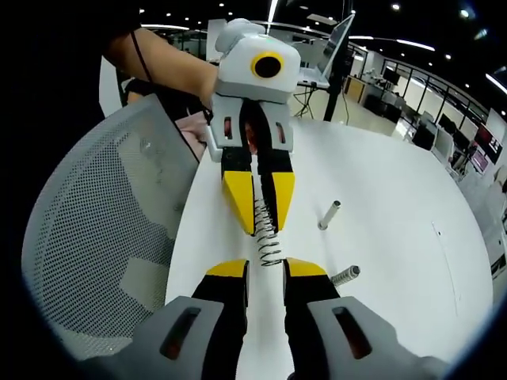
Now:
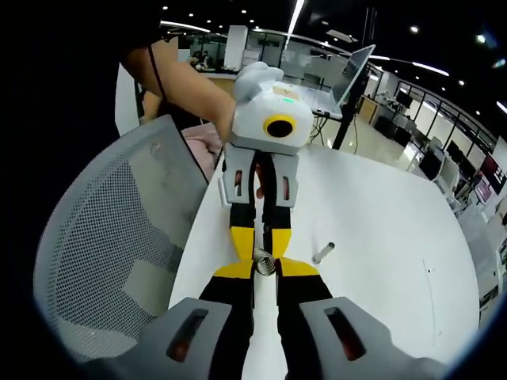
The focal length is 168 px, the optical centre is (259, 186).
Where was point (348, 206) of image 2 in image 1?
[346, 172]
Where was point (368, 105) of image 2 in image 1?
[356, 84]
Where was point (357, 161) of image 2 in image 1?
[351, 131]
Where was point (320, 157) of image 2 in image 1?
[312, 129]
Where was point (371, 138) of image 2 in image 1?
[361, 116]
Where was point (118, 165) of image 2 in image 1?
[104, 144]
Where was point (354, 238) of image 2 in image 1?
[358, 203]
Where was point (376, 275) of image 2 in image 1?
[387, 240]
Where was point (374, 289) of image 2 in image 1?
[387, 254]
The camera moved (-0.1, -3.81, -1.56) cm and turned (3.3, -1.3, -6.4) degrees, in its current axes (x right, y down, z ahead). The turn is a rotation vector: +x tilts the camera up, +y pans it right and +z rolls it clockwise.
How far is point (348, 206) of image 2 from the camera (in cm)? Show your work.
Match in image 1: (346, 172)
Lens distortion: too large to triangulate
Depth by eye ≈ 37.0 cm
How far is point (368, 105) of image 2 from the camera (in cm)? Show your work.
Match in image 1: (356, 84)
Lens distortion: too large to triangulate
Depth by eye ≈ 375.3 cm
